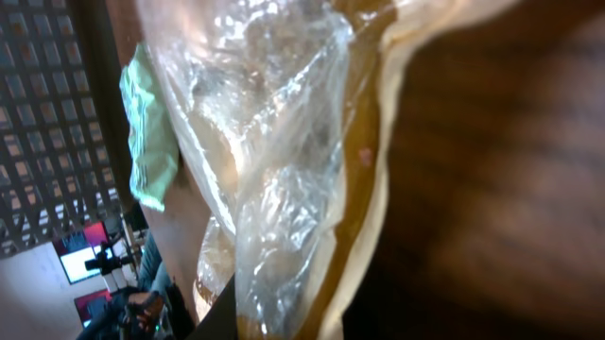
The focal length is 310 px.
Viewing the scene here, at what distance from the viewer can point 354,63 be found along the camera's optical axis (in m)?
0.069

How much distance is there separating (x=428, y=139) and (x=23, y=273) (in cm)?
351.5

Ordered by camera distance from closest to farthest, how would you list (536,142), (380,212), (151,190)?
(536,142) → (380,212) → (151,190)

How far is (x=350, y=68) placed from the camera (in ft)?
0.230

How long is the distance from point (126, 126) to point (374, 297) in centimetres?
49.9

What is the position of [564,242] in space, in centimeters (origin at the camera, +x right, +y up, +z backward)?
(4.0, -1.1, -4.5)

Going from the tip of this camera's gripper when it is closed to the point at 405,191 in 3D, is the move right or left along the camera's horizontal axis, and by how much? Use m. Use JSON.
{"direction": "right", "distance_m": 0.024}

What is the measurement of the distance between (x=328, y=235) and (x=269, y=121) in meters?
0.042

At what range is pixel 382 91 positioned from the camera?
0.065m

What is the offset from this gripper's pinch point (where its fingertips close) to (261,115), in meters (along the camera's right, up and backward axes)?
(-0.013, 0.053, -0.008)

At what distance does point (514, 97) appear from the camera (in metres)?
0.047

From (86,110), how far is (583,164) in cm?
52.6

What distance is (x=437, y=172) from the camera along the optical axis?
0.060m

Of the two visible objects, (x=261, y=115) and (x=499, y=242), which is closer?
(x=499, y=242)

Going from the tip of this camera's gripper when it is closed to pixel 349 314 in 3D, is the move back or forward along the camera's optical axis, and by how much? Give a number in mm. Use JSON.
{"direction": "back", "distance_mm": 30}

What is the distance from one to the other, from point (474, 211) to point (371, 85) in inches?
1.28

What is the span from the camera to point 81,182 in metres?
0.456

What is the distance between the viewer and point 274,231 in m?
0.082

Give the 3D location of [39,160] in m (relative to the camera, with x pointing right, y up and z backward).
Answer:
(-0.355, 0.012, -0.413)

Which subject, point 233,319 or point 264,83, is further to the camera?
point 264,83

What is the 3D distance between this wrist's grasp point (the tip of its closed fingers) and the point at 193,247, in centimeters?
24.2

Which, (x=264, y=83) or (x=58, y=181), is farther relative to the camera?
(x=58, y=181)

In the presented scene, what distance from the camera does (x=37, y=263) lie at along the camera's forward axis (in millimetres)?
2585

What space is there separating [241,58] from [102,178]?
46.6 centimetres

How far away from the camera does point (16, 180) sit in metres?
0.404

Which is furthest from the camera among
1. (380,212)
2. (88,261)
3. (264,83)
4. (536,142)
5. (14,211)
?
(88,261)

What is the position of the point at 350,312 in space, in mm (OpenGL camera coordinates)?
(11, -31, -65)
